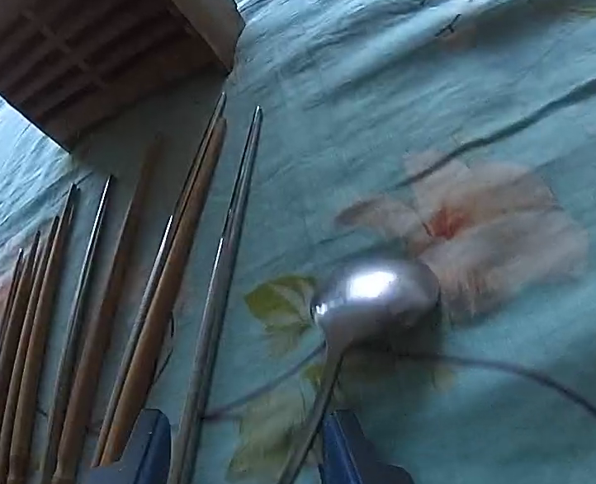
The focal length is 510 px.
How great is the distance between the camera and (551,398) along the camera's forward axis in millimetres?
101

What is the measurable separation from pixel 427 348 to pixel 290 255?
0.192 feet

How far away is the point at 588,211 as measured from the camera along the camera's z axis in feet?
0.40

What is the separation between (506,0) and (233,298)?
0.539ft

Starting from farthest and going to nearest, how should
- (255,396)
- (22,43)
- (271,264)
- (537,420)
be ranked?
(22,43) → (271,264) → (255,396) → (537,420)

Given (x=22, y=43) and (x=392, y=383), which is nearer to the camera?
(x=392, y=383)

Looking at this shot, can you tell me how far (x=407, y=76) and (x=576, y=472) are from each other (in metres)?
0.15

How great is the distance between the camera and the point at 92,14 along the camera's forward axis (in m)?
0.23

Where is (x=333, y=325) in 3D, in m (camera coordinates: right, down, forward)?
(0.010, 0.022, 0.134)

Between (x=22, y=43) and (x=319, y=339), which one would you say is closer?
(x=319, y=339)

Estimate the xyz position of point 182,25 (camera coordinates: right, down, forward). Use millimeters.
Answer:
(-57, -113, 241)

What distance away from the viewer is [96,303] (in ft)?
0.67

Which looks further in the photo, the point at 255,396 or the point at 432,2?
the point at 432,2

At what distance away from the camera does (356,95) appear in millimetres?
196

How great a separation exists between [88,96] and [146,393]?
0.656 ft

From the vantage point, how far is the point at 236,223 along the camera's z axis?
0.609ft

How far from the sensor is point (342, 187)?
0.17 meters

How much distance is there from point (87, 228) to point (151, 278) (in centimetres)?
7.5

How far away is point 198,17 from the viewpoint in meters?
0.25

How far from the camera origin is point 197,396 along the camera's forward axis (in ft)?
0.48

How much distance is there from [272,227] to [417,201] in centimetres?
5.2

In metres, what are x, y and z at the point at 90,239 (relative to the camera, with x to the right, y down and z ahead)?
(-0.098, -0.002, 0.229)

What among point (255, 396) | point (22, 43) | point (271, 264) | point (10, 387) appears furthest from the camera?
point (22, 43)
